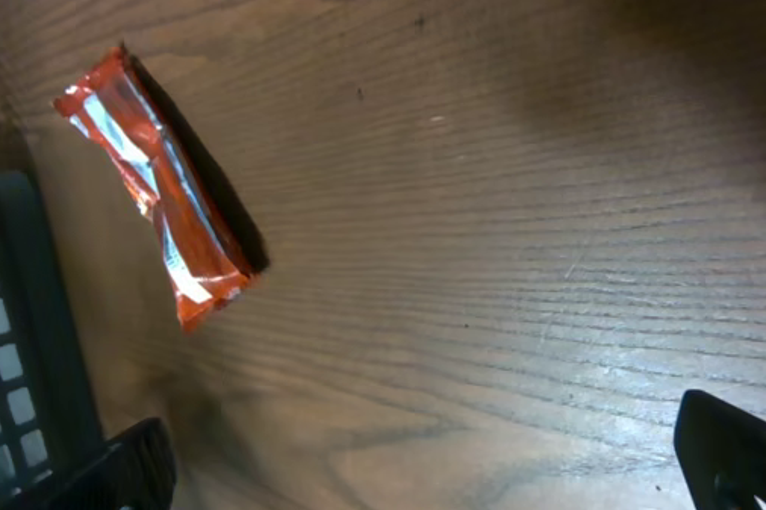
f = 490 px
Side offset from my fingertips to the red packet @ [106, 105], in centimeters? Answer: left by 16.6 centimeters
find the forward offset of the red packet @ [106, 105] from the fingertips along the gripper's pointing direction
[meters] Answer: about 0.203 meters
